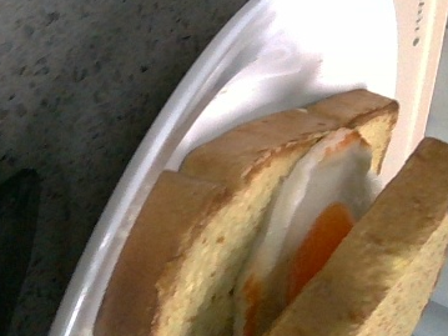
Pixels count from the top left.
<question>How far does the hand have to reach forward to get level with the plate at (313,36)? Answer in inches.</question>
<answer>2.9</answer>
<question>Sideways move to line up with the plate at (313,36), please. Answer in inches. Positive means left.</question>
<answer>-1.2</answer>
